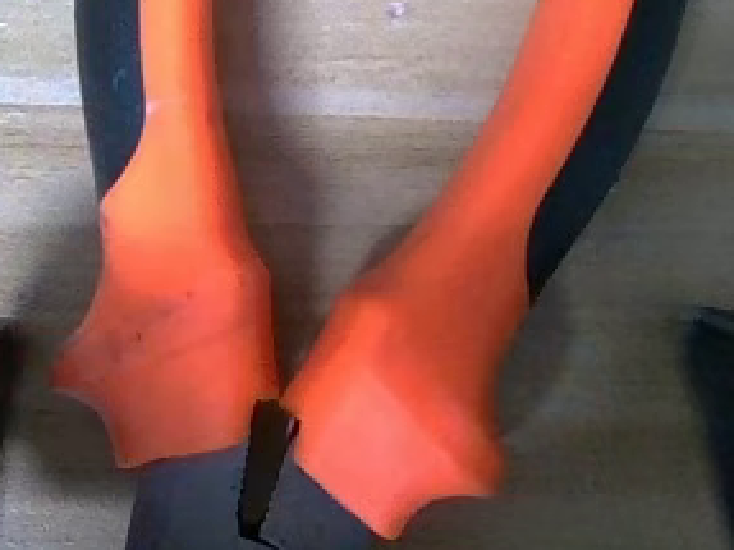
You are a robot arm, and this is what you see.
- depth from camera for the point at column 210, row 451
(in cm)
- roughly 9.0 cm
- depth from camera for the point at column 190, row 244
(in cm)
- roughly 9.1 cm
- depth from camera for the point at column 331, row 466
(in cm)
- roughly 9.0 cm
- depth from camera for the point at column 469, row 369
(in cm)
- roughly 9.2 cm
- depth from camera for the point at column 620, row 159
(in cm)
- roughly 9.8 cm
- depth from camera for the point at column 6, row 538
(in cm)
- roughly 10.0 cm
